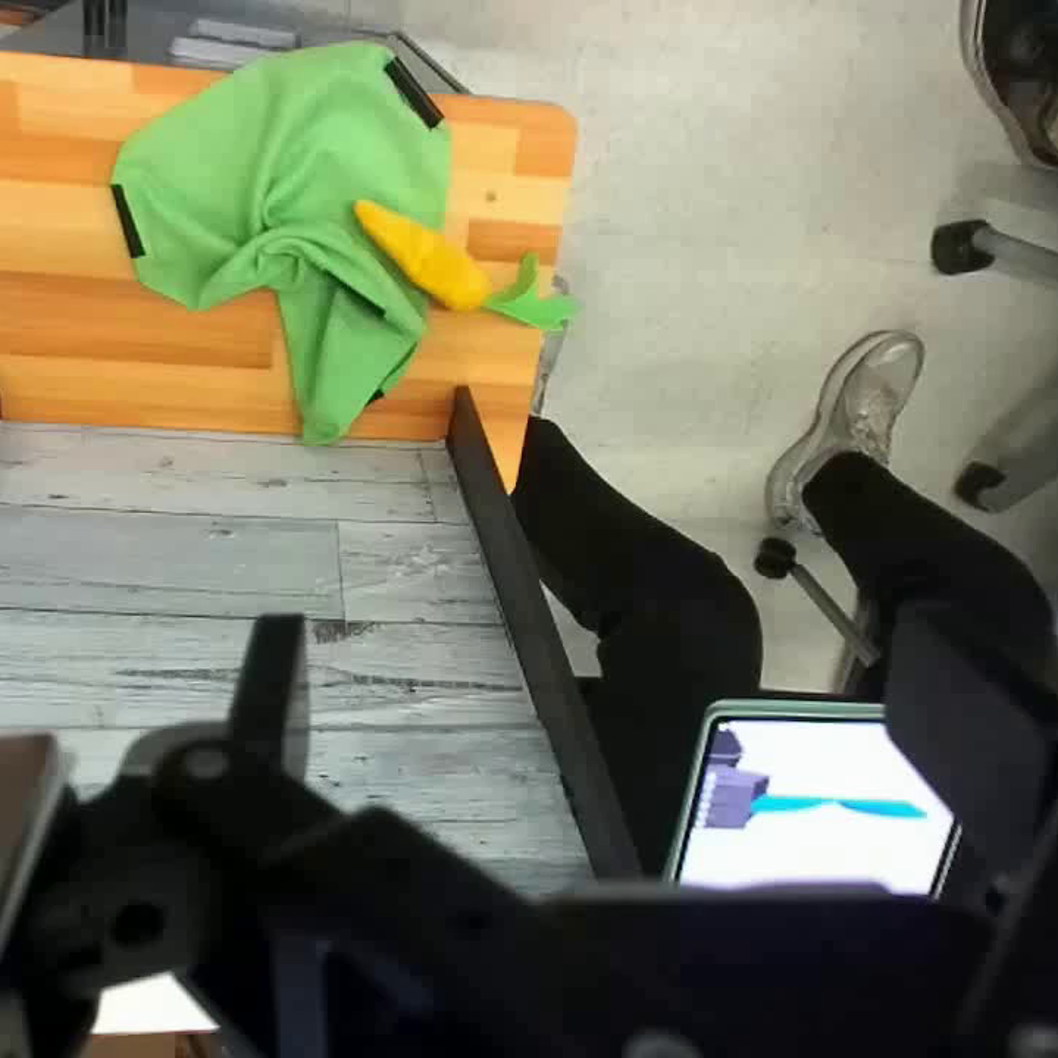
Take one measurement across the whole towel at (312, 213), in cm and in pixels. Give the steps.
True size ≈ 19.4 cm
Edges: (195, 96), (425, 326)
Size in pixels = √((425 - 195)² + (326 - 96)²) = 325 px
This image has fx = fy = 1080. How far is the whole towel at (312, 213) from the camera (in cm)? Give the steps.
Depth = focal length × true size / size in pixels = 1080 × 19.4 / 325 = 64.5 cm
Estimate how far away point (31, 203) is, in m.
0.69
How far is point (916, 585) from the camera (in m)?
0.93
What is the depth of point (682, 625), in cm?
79.9
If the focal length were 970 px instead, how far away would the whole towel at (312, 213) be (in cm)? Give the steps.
Depth = focal length × true size / size in pixels = 970 × 19.4 / 325 = 57.9 cm
